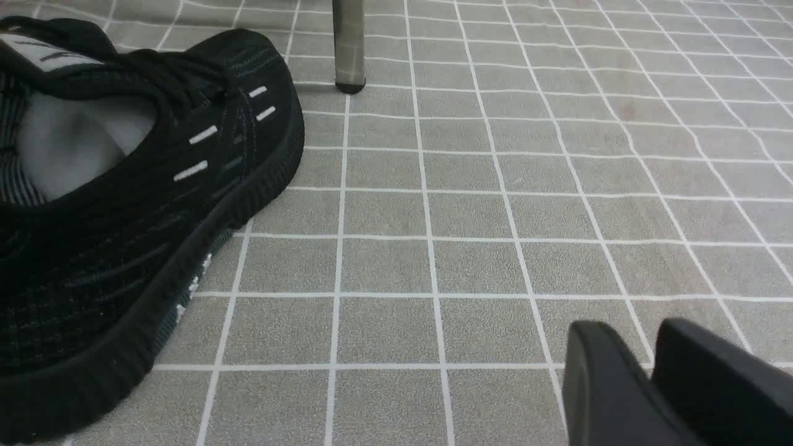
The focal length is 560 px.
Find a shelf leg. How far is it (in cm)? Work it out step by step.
Position in the image: (348, 43)
Edges: (334, 47), (364, 46)
Size in pixels = √((364 - 334)² + (47 - 46)²) = 30 px
Actual size ≈ 2.2 cm
Depth = focal length × actual size / size in pixels = 560 × 2.2 / 30 = 41.1 cm
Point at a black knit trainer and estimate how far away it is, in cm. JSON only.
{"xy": [124, 217], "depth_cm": 25.2}
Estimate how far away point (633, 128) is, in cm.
40.6
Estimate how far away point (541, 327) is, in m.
0.273
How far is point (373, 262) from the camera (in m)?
0.302
